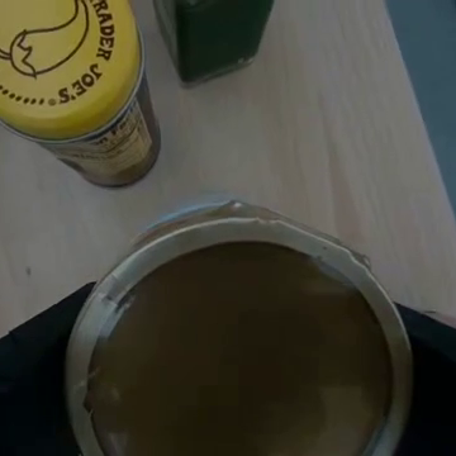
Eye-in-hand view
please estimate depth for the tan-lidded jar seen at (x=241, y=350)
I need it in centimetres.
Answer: Roughly 7.1 cm.
